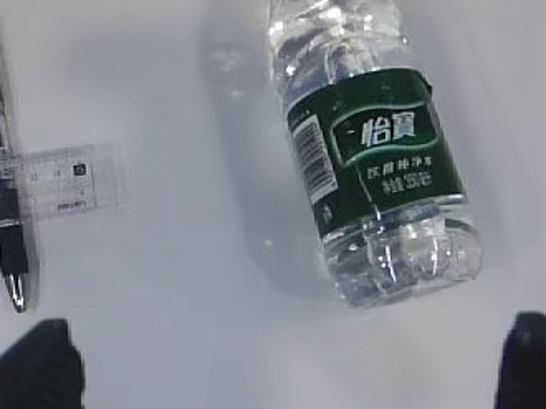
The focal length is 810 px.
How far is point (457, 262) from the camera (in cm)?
29.7
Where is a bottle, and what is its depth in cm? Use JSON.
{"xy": [384, 191], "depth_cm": 29.6}
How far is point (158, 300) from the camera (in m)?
0.349
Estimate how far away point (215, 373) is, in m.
0.340
